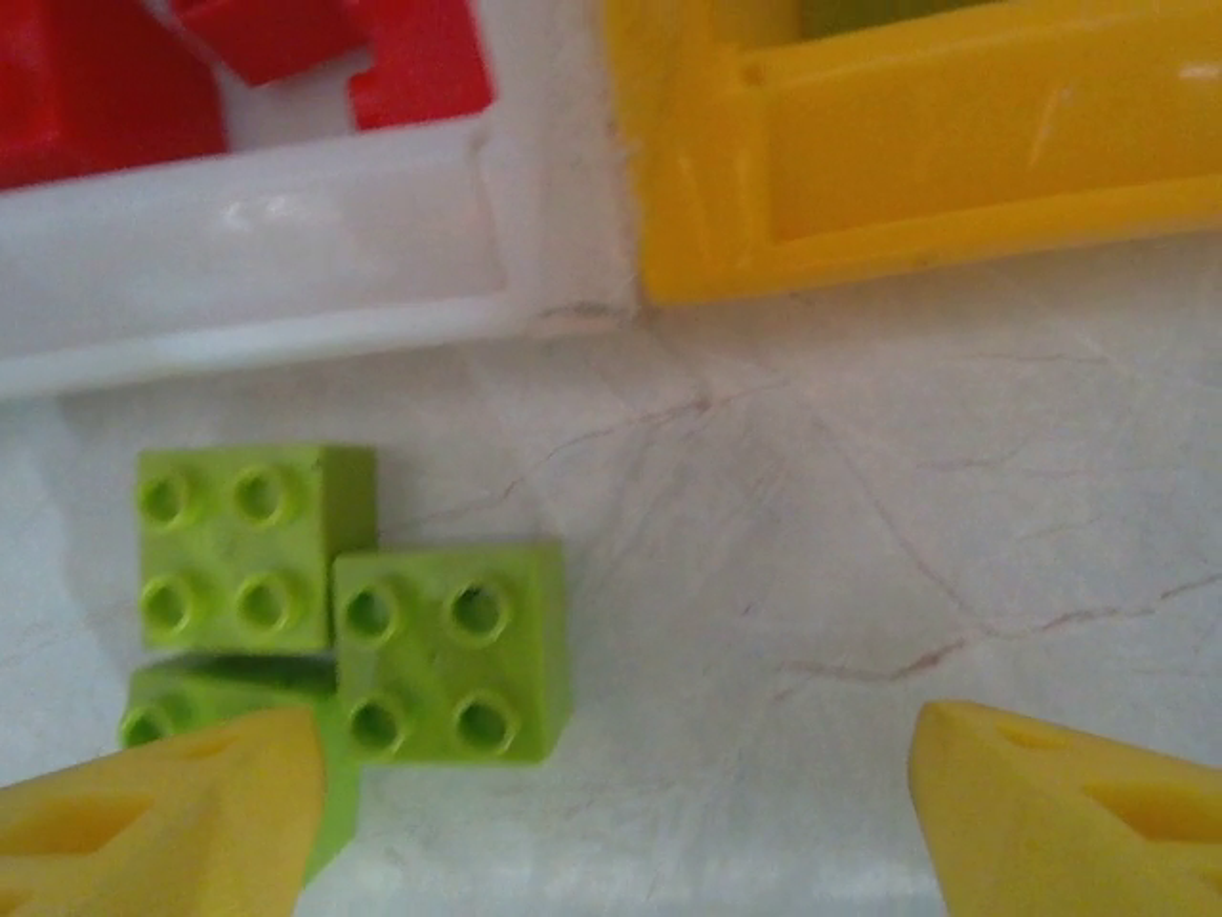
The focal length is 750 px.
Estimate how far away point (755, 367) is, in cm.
12.2
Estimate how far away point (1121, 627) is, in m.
0.11
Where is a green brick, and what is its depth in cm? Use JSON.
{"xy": [243, 526], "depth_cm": 11.4}
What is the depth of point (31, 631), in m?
0.14
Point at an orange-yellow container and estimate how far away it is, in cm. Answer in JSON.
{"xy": [1007, 125], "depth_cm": 7.8}
